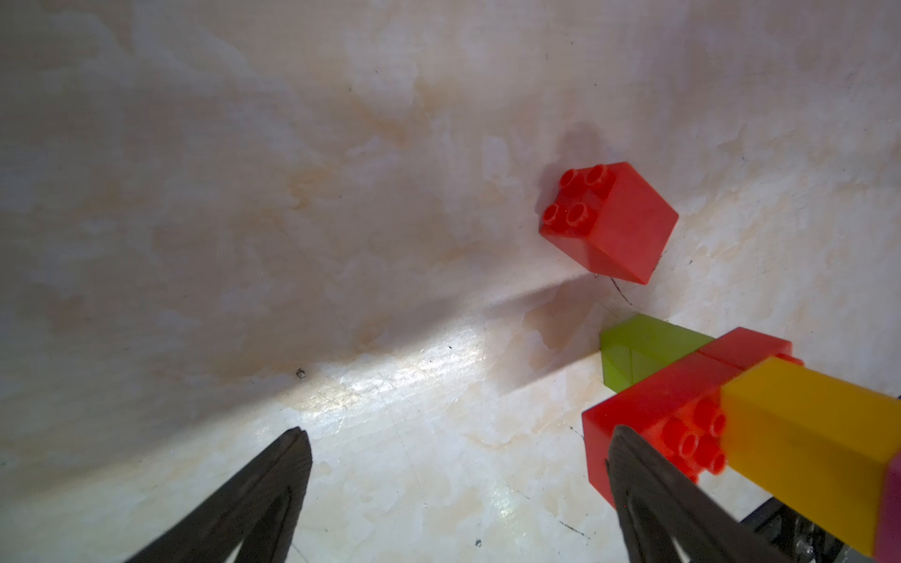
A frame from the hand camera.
Should I tell a person facing the camera to turn to their right from the green brick seen at (643,345) to find the yellow brick seen at (812,438)?
Answer: no
An arrow in the image starts at the yellow brick seen at (812,438) and ends at the green brick seen at (643,345). Ignoring vertical movement, which way does it point, left or right?
Answer: left
Does a band rising from the image's bottom edge touch the yellow brick seen at (812,438) before it touches the green brick seen at (643,345)?
Answer: yes
